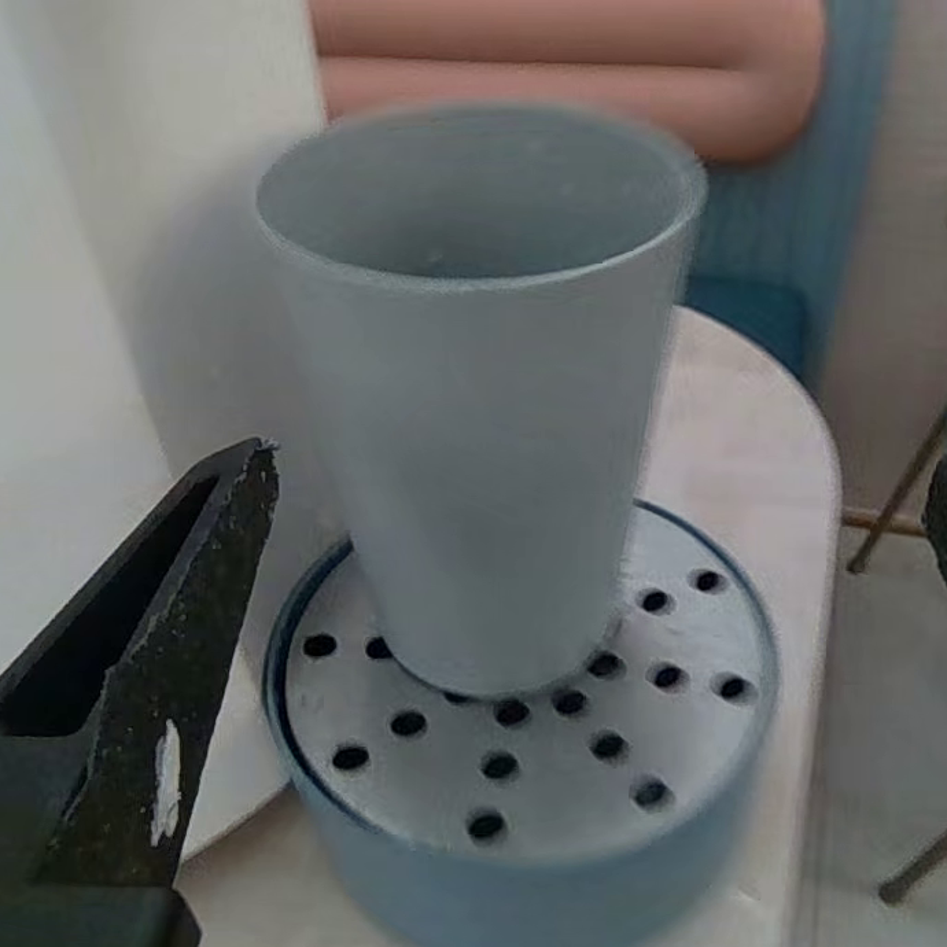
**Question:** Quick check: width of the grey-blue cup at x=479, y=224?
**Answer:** 6.6 cm

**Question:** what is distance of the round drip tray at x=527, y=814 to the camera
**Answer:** 18.9 cm

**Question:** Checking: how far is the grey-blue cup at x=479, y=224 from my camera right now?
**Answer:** 19.8 cm

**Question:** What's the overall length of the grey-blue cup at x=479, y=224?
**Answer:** 12.2 cm

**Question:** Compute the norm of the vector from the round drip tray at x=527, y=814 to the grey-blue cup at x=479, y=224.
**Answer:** 12.8 cm

